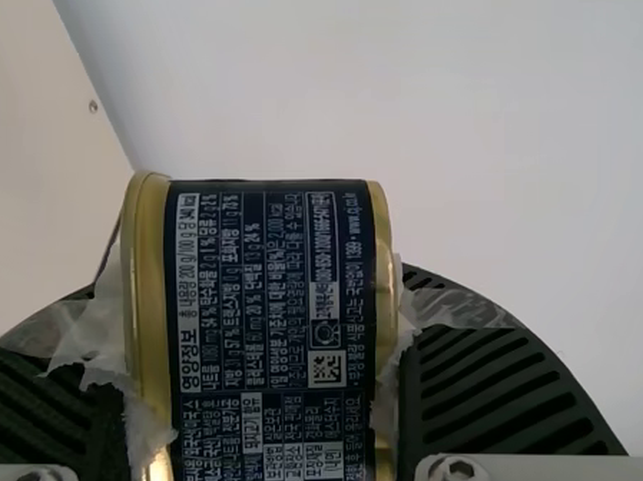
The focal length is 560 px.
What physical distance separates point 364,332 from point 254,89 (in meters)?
0.614

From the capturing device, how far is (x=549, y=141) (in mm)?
675

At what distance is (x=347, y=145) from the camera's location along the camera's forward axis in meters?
0.728

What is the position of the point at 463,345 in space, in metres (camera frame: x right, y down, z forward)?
(0.024, 0.018, 0.094)

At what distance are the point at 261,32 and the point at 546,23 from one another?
0.955ft

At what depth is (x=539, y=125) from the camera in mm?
659

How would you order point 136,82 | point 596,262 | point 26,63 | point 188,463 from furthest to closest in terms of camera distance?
point 596,262
point 136,82
point 26,63
point 188,463

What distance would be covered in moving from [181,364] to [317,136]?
0.649 m

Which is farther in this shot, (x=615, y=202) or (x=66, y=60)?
(x=615, y=202)

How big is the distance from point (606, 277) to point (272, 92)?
1.939ft

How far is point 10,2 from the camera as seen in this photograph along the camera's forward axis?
50.3 centimetres

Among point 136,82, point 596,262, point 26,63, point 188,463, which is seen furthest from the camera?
point 596,262

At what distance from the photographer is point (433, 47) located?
1.941 feet

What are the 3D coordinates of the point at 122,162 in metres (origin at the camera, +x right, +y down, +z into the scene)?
(-0.270, -0.106, 0.752)

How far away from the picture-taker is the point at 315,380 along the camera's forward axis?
100 millimetres

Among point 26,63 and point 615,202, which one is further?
point 615,202

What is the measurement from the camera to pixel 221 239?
9.8 centimetres

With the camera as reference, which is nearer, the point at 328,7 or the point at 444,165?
the point at 328,7

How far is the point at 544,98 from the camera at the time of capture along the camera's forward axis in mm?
628

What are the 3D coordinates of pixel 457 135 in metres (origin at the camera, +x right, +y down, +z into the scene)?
(0.165, -0.127, 0.683)

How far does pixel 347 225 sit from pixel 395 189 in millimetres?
696

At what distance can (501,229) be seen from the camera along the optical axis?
816mm
